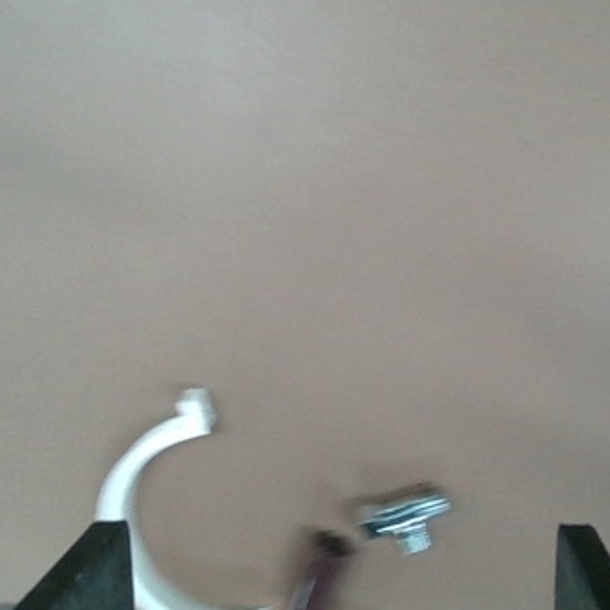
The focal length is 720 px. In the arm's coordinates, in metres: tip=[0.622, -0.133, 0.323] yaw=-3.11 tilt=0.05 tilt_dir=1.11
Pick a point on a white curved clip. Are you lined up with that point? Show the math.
White curved clip: at (162, 601)
Going straight down, the gripper lands at: (386, 319)
Error right in the picture ≈ -0.165 m
Error up in the picture ≈ -0.204 m
Picture right, in the arm's axes = (cos(yaw), sin(yaw)) = (cos(-3.11), sin(-3.11)) = (-1.000, -0.032)
Picture up, in the arm's axes = (-sin(yaw), cos(yaw)) = (0.032, -1.000)
Move = error right · picture right + error up · picture up = -0.165 · (-1.000, -0.032) + (-0.204) · (0.032, -1.000) = (0.158, 0.209) m
Goal = tip + move = (0.622, -0.133) + (0.158, 0.209) = (0.780, 0.076) m
Distance to move = √(0.158² + 0.209²) = 0.262 m
Lined up (within 0.02 m)? 0.262 ≥ 0.02, so no
